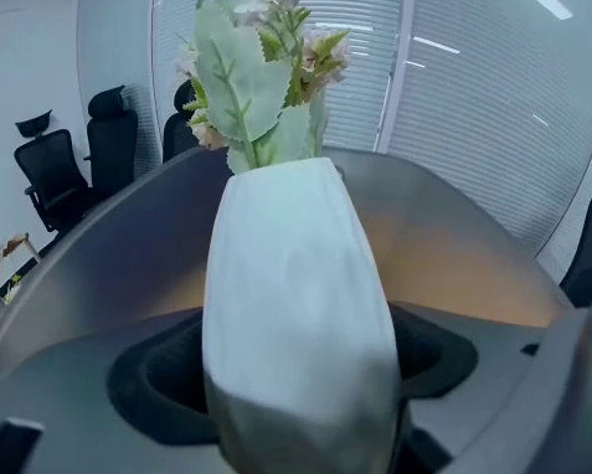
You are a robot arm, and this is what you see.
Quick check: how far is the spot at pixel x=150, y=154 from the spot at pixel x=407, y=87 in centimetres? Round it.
Around 127 cm, point to point.
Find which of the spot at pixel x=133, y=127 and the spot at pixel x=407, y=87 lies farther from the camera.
The spot at pixel x=133, y=127, by depth.
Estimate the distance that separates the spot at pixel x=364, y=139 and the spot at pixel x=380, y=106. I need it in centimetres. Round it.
Somewhere around 13 cm.
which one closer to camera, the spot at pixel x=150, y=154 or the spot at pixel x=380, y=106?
The spot at pixel x=380, y=106 is in front.
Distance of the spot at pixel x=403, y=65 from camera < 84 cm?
Yes
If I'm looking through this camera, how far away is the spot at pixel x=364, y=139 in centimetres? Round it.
Roughly 58 cm.
